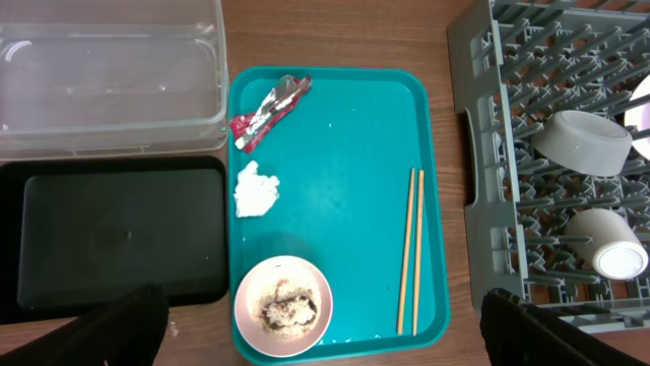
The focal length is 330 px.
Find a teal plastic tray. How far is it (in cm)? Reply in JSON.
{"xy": [341, 150], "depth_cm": 49.7}
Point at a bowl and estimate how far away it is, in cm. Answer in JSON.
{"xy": [280, 267], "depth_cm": 43.1}
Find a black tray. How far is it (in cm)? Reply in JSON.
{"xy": [114, 223], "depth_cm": 43.1}
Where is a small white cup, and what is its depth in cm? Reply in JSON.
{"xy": [614, 253], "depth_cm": 42.0}
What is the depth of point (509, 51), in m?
0.559
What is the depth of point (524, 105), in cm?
55.1
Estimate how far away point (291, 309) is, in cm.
41.8
